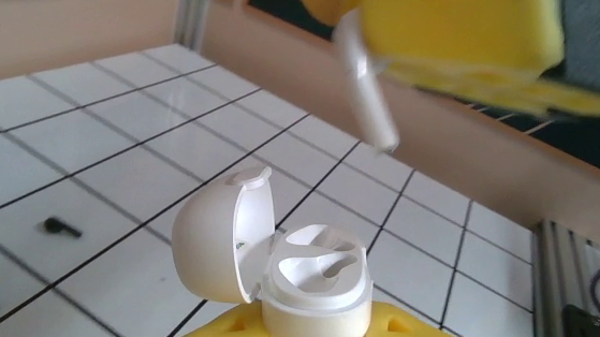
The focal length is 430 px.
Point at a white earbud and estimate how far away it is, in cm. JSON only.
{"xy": [368, 99], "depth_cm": 9.1}
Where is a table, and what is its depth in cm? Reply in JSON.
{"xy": [91, 120], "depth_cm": 52.3}
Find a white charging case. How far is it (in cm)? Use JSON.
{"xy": [315, 330], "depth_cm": 7.3}
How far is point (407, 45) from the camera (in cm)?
8.8
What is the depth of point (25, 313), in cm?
31.0
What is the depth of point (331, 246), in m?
0.09
